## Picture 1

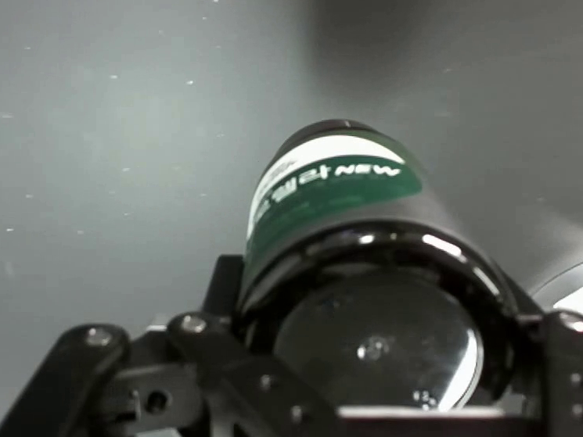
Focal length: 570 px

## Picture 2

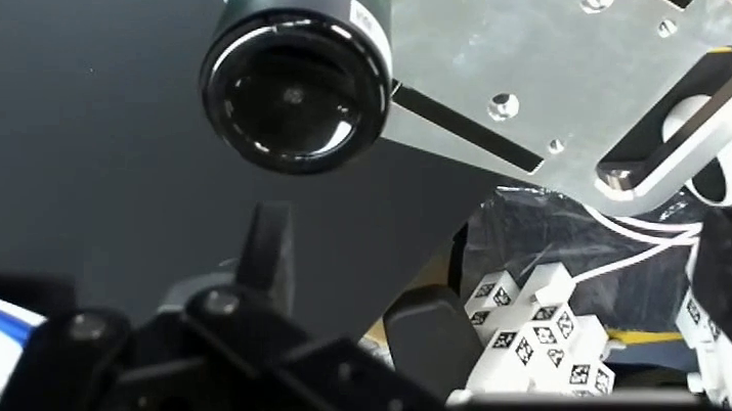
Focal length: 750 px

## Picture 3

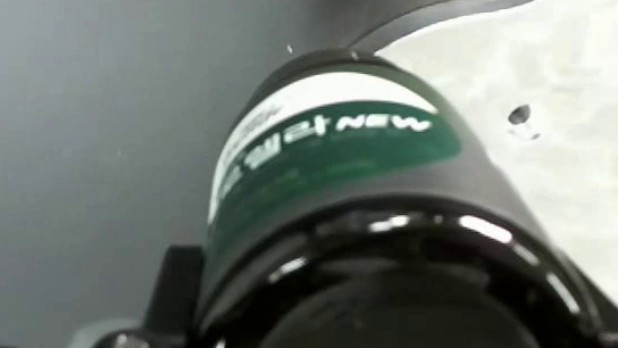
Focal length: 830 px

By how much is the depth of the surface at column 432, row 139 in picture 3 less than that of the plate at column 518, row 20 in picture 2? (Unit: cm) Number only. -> 19.6
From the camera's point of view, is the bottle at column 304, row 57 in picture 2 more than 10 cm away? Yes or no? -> yes
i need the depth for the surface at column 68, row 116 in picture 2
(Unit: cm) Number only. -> 41.9
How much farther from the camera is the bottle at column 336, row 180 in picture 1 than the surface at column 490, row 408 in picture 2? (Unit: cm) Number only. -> 6.4
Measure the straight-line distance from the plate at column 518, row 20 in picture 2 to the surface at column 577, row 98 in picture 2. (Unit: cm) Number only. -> 5.6
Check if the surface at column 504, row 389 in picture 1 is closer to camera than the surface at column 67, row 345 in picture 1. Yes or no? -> no
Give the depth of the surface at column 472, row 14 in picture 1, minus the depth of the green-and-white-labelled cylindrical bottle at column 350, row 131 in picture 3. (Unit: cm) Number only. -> 15.4
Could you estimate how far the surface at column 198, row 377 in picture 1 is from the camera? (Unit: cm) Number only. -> 10.5
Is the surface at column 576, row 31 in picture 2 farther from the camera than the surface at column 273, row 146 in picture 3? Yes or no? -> yes
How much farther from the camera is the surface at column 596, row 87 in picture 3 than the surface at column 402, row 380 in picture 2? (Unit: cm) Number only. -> 20.9
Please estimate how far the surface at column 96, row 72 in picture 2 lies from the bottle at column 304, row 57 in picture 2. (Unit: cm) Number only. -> 20.8
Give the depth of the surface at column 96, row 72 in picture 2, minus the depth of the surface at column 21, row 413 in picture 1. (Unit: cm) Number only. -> 31.1
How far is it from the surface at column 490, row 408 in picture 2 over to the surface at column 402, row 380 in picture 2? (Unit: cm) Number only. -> 1.3
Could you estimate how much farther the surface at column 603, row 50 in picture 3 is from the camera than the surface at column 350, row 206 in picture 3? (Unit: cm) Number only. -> 16.7
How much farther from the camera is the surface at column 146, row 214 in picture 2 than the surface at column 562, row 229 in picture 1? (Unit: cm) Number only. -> 8.6
